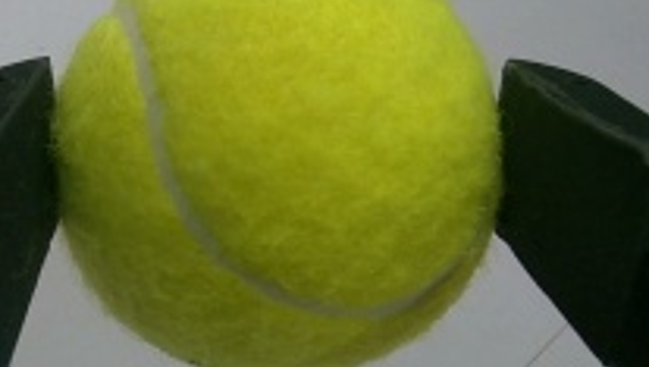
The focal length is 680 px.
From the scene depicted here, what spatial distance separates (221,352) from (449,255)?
0.036 meters

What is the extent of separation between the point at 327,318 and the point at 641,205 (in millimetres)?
41

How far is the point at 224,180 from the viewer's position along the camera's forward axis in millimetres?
88

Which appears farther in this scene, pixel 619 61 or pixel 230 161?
pixel 619 61

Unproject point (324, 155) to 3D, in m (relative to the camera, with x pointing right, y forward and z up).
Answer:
(0.000, 0.089, 0.004)

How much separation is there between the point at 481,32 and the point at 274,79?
31.7 cm

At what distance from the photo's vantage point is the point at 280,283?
3.63 inches

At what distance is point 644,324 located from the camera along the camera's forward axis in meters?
0.088

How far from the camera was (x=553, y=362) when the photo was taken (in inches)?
10.29

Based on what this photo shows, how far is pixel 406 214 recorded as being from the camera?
94mm

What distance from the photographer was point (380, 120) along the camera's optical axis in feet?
0.302

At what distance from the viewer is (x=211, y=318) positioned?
96 millimetres

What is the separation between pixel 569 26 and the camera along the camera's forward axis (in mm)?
405

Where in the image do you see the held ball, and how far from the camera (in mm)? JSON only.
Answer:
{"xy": [280, 152], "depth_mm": 88}

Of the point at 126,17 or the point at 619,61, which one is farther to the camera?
the point at 619,61

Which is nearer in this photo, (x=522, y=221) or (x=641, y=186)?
(x=641, y=186)

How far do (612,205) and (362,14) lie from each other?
4.0cm

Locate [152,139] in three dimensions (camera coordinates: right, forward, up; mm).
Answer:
(-23, 89, 6)
